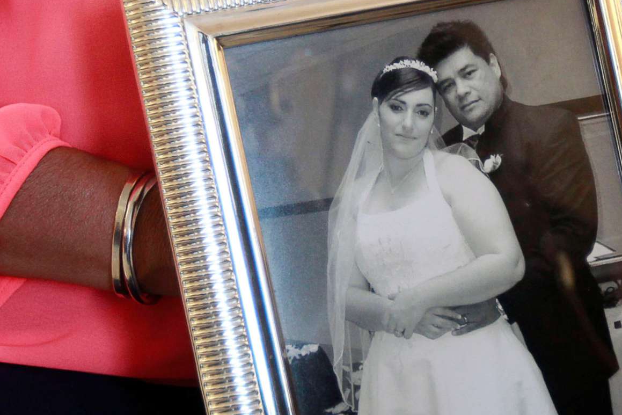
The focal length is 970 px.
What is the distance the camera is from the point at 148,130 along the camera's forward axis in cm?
56

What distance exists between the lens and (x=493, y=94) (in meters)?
0.60

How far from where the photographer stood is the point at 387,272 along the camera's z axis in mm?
576

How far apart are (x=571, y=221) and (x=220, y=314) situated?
0.23 m

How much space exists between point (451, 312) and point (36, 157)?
0.29 m

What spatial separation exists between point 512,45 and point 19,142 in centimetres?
33

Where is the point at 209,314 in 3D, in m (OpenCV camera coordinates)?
(-0.06, 0.06, 0.56)

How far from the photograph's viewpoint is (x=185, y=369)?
78 cm

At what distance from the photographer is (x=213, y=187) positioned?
0.56m

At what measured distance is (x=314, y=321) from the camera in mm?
574

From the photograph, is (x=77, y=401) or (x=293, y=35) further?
(x=77, y=401)

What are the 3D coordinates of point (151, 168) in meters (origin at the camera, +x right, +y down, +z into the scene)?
(-0.11, -0.03, 0.69)

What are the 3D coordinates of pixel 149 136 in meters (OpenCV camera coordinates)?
(-0.10, -0.04, 0.58)

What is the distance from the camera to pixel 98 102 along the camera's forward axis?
2.31ft

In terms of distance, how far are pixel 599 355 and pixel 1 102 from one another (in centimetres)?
45

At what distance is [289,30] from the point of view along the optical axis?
1.89 feet

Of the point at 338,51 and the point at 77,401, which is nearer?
the point at 338,51

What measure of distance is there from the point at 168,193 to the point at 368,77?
0.14m

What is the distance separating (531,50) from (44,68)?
0.34 metres

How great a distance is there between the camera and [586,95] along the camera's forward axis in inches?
24.7

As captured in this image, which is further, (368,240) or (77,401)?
(77,401)
